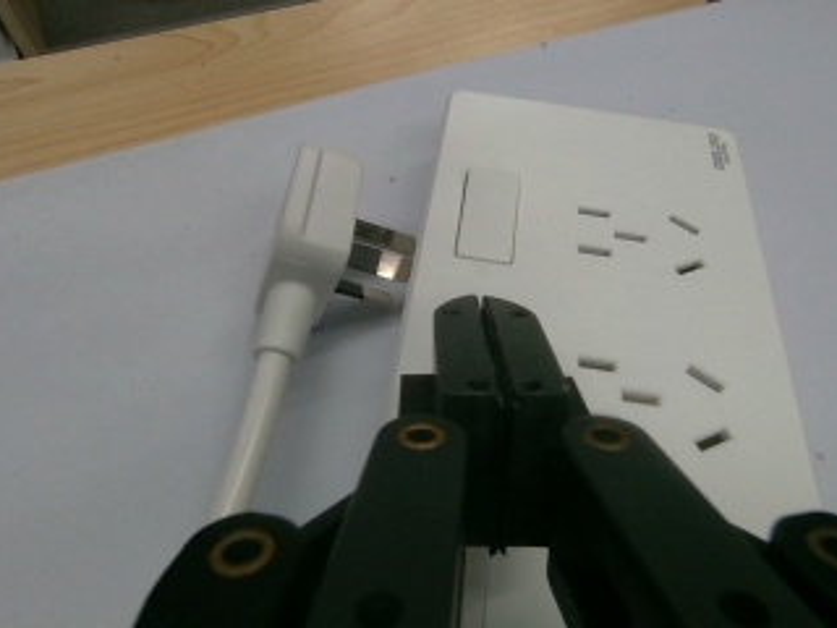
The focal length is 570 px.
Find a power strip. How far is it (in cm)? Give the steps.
Location: (589, 223)
Endpoints: (416, 263), (781, 341)
Apparent size = √((781 − 416)² + (341 − 263)²) = 373 px
True size ≈ 8.5 cm
Distance = focal length × true size / apparent size = 570 × 8.5 / 373 = 13.0 cm
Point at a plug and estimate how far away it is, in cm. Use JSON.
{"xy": [325, 242], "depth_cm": 12.4}
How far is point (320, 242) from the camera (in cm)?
12.3
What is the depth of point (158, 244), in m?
0.163
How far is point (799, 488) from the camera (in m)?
0.109
